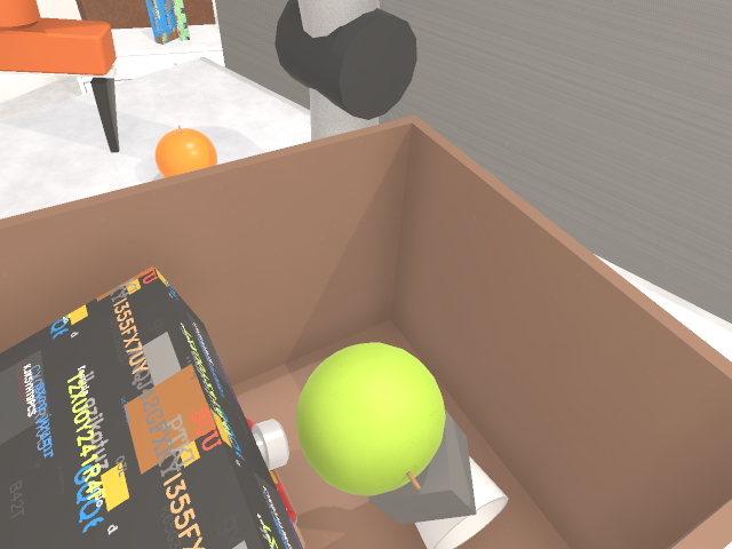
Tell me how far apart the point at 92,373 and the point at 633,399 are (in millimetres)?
284

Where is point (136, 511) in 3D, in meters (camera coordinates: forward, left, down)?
(0.215, 0.094, 0.098)

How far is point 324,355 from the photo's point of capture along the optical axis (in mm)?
495

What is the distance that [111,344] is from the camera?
278mm

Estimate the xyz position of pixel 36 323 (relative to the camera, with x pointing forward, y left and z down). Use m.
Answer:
(0.325, 0.205, 0.030)

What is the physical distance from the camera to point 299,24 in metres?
0.50

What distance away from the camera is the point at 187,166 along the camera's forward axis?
0.64 meters

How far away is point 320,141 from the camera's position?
1.166 ft

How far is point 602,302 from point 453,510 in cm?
15.4

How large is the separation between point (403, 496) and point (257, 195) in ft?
0.69

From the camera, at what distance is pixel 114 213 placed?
306 mm

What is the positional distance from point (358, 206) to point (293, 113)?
0.49m

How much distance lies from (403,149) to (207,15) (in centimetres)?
253.0

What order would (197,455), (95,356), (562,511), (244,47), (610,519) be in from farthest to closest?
(244,47), (562,511), (610,519), (95,356), (197,455)

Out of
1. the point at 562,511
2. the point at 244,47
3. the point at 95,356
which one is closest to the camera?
the point at 95,356

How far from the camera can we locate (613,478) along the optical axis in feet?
1.03

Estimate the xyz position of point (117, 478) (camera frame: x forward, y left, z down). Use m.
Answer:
(0.227, 0.108, 0.089)

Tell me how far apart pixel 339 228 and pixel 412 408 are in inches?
7.33

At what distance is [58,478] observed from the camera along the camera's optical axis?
234 millimetres

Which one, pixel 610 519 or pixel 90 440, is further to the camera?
pixel 610 519

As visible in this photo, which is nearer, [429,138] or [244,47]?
[429,138]

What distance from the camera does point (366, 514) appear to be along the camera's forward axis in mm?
392

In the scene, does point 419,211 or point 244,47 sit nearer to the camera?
point 419,211
